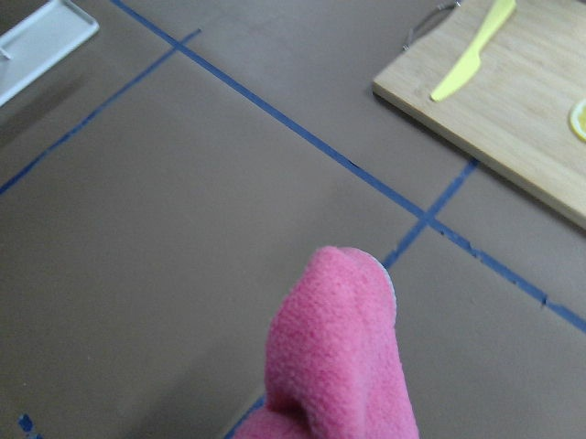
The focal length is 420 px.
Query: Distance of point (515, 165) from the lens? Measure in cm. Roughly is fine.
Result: Roughly 41 centimetres.
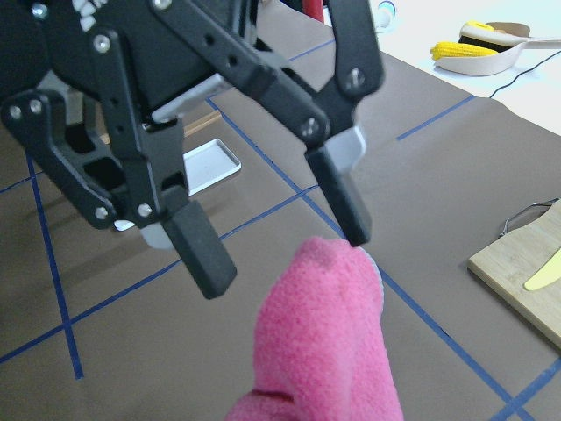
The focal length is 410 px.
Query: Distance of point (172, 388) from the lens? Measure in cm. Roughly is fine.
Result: Roughly 48 centimetres.
